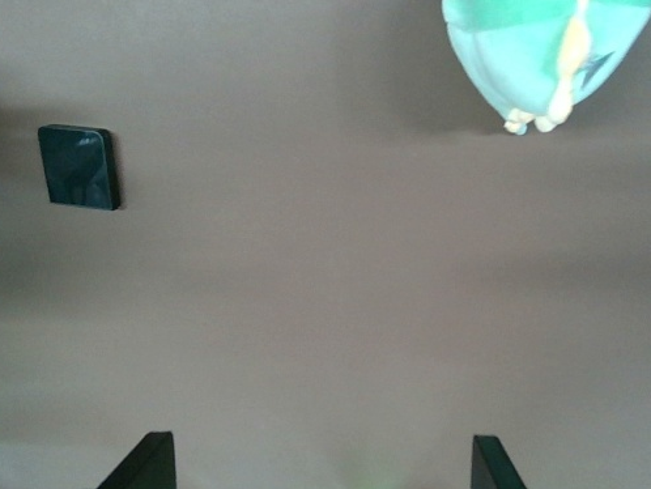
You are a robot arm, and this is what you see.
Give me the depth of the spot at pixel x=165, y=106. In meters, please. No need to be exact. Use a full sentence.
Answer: Along the camera's viewing axis, the spot at pixel x=165, y=106 is 0.52 meters out.
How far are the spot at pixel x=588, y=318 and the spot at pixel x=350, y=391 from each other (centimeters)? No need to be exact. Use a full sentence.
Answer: As the crow flies, the spot at pixel x=588, y=318 to the spot at pixel x=350, y=391 is 28 centimeters.
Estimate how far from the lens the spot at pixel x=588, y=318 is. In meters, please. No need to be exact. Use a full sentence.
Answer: The camera is separated from the spot at pixel x=588, y=318 by 0.51 meters.
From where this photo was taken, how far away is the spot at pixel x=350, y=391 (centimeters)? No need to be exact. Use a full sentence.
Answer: The spot at pixel x=350, y=391 appears at a camera distance of 60 centimeters.
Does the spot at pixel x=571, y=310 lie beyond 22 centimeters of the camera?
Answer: Yes.
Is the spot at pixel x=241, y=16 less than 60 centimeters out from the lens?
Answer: Yes.
